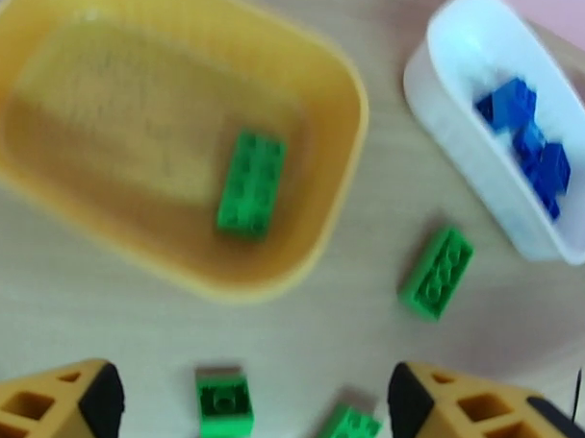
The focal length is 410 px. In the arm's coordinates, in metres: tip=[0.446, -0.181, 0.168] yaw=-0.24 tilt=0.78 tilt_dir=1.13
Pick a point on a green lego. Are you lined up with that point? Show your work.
Green lego: at (429, 288)
Going straight down, the gripper lands at: (203, 332)
Error right in the image: about 0.156 m
Error up in the image: about 0.024 m
Image right, in the arm's axes = (cos(yaw), sin(yaw)) = (cos(-0.24), sin(-0.24)) = (0.971, -0.238)
Image up, in the arm's axes = (-sin(yaw), cos(yaw)) = (0.238, 0.971)
Move = error right * image right + error up * image up = 0.156 * (0.971, -0.238) + 0.024 * (0.238, 0.971) = (0.157, -0.014) m
Target = tip + move = (0.446, -0.181) + (0.157, -0.014) = (0.603, -0.195) m
Length of the move = sqrt(0.157^2 + (-0.014)^2) = 0.158 m
Lined up (within 0.02 m)? 0.158 >= 0.02, so no
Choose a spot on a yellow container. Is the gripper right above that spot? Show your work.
Yellow container: at (106, 89)
Going straight down, the gripper lands at: (203, 332)
Error right in the image: about -0.075 m
Error up in the image: about 0.158 m
Image right, in the arm's axes = (cos(yaw), sin(yaw)) = (cos(-0.24), sin(-0.24)) = (0.971, -0.238)
Image up, in the arm's axes = (-sin(yaw), cos(yaw)) = (0.238, 0.971)
Move = error right * image right + error up * image up = -0.075 * (0.971, -0.238) + 0.158 * (0.238, 0.971) = (-0.035, 0.171) m
Target = tip + move = (0.446, -0.181) + (-0.035, 0.171) = (0.411, -0.010) m
Length of the move = sqrt((-0.035)^2 + 0.171^2) = 0.175 m
Lined up (within 0.02 m)? 0.175 >= 0.02, so no
